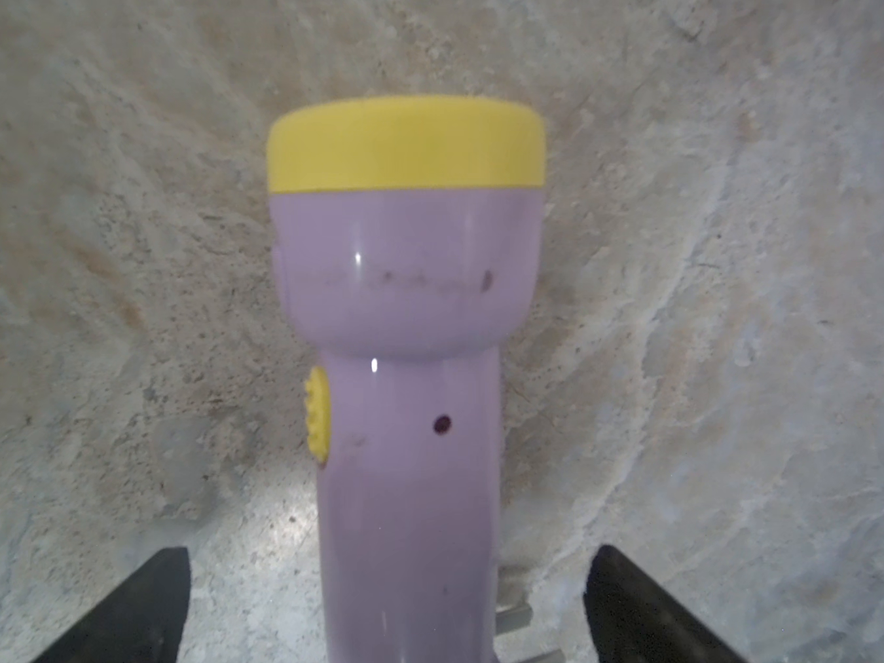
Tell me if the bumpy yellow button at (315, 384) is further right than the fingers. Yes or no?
No

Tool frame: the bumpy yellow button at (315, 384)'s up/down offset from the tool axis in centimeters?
4.3 cm up

